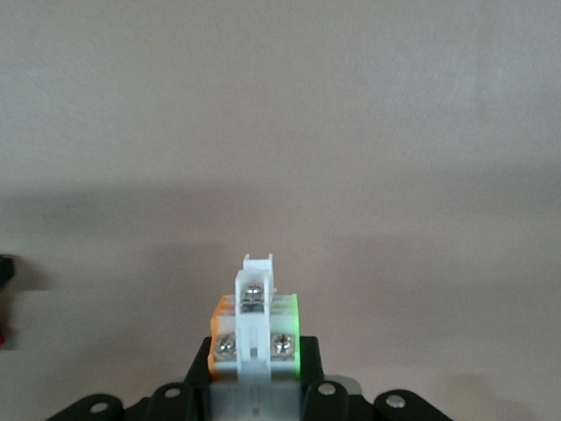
camera to the spot at pixel column 185, row 87 distance pls
(in mm) 222
Work out how far the spot at pixel column 251, row 72 is from the camera's viewpoint. (in mm) 221
How far off is the spot at pixel column 139, row 157 from whoever took this picture in mm? 230
For this image, determine the depth of the spot at pixel column 65, row 313. (in mm) 248
Depth estimate for the spot at pixel column 332, row 54, please. (in mm) 219
please estimate depth for the spot at pixel column 208, row 68
(in mm) 220
Please verify whether the lens is less than 400mm from the spot at pixel column 86, row 214. True or false? true
